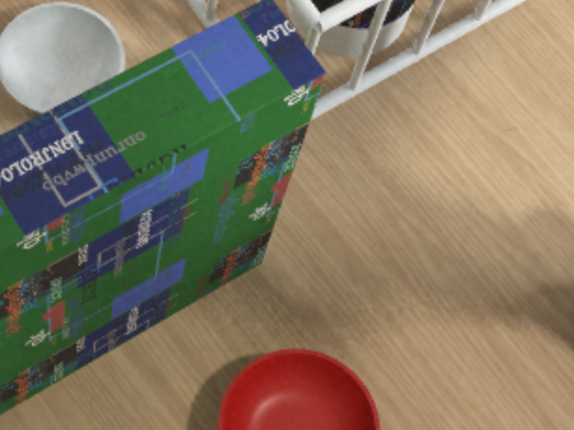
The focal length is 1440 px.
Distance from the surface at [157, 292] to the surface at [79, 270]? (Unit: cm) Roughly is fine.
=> 13 cm
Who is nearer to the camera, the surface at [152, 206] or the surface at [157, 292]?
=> the surface at [152, 206]
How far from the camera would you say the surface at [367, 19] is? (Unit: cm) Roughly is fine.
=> 96 cm
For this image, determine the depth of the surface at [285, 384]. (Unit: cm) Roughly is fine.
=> 90 cm
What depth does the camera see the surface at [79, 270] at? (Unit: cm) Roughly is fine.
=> 73 cm
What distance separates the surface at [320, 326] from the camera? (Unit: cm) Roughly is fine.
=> 93 cm
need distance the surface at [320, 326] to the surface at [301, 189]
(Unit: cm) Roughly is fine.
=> 10 cm
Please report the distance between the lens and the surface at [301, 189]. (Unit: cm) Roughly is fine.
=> 97 cm
